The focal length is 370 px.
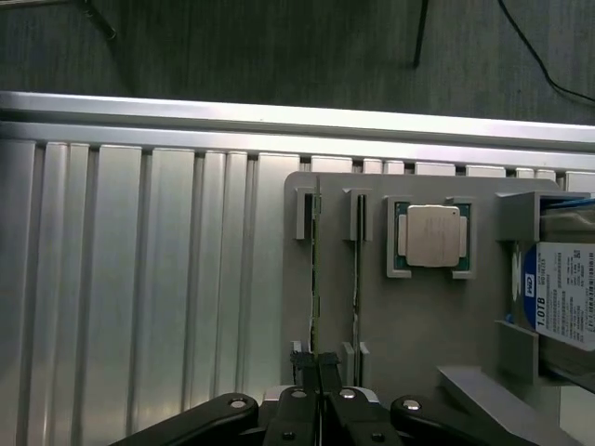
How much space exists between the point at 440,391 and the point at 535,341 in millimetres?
76

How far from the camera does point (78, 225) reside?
27.0 cm

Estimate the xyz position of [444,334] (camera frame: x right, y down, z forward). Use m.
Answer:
(0.110, 0.079, 0.270)

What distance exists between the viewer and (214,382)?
27.0 cm

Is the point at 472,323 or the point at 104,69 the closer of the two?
the point at 472,323

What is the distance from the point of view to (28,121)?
274mm

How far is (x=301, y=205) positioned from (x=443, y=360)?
0.156 meters

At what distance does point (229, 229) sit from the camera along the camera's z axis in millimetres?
274

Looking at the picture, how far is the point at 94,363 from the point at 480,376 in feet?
0.917

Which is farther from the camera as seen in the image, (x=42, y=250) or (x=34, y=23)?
(x=34, y=23)

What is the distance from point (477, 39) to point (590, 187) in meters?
1.106

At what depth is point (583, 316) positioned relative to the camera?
20.2cm

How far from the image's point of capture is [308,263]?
10.58 inches

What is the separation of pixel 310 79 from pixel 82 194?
0.980m

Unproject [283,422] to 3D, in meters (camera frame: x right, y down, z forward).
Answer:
(-0.003, 0.048, 0.090)

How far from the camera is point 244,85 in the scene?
3.658 ft

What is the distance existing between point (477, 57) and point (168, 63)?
3.186 ft

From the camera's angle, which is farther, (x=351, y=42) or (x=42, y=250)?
(x=351, y=42)

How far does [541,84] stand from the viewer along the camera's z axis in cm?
116.9

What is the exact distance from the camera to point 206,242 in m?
0.274

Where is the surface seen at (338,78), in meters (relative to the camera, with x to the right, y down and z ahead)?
(0.131, -0.462, 1.132)
